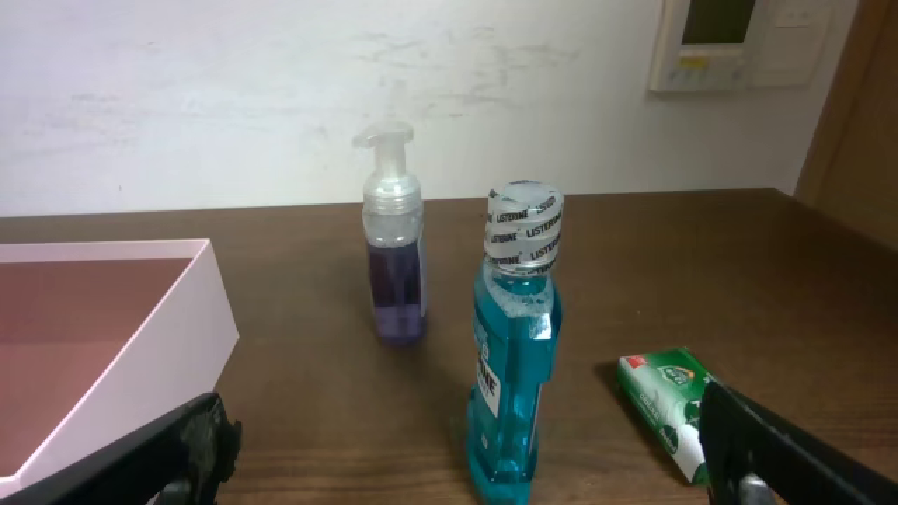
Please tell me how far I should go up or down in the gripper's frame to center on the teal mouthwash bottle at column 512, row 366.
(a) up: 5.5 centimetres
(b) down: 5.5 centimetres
(b)

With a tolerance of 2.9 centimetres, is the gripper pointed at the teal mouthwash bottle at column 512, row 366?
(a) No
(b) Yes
(a)

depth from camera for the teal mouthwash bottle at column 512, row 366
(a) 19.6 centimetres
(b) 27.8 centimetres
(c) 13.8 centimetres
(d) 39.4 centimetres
(a)

